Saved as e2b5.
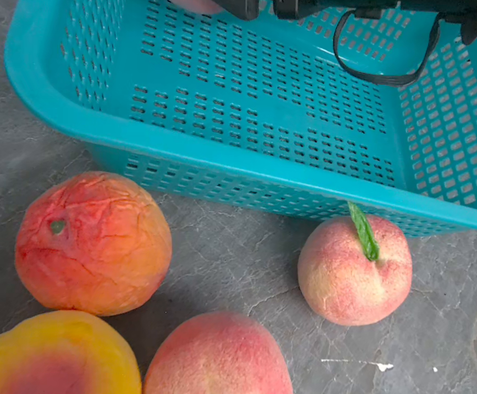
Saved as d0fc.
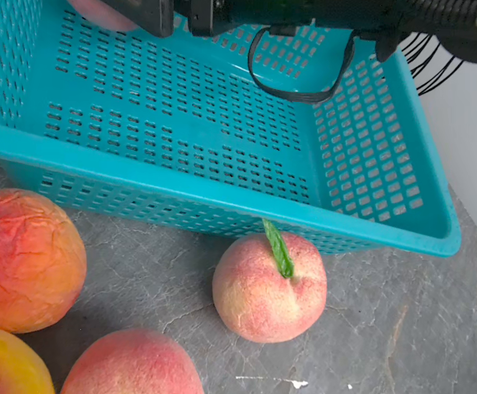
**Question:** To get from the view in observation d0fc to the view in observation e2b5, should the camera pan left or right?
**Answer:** left

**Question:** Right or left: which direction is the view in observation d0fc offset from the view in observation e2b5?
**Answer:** right

